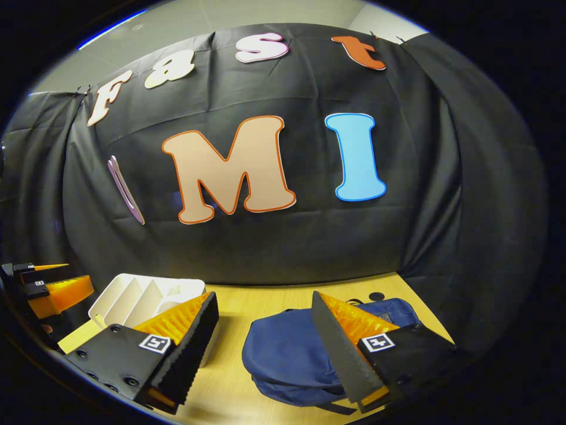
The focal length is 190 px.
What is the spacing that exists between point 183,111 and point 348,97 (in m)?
0.50

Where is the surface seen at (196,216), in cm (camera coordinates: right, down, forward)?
(-25.5, 1.4, 51.5)

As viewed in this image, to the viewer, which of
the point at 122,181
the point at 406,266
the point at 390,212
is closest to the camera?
the point at 122,181

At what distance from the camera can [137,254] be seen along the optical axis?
58.1 centimetres

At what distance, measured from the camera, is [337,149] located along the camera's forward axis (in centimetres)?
48.2

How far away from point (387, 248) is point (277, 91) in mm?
668

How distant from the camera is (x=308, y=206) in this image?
0.52 meters

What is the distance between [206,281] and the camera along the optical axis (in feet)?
2.07

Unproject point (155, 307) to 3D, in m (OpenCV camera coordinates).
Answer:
(-0.331, 0.286, 0.356)

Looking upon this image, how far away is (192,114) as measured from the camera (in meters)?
0.43

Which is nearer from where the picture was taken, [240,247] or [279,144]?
[279,144]

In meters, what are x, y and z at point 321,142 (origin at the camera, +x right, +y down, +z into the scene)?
(0.108, -0.214, 0.475)

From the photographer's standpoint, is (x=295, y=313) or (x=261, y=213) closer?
(x=295, y=313)

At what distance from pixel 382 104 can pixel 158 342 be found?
736 millimetres

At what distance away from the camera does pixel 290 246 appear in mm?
564

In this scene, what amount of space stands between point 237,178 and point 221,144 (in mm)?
116

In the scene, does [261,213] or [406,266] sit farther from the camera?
[406,266]

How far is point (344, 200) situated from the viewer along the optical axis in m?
0.52

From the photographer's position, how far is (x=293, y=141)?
47.1 centimetres

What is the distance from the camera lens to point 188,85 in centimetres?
40.0

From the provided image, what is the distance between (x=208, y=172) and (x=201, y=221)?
0.544ft

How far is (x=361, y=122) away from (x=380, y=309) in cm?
57.8

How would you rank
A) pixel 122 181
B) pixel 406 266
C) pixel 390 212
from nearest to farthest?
pixel 122 181 < pixel 390 212 < pixel 406 266
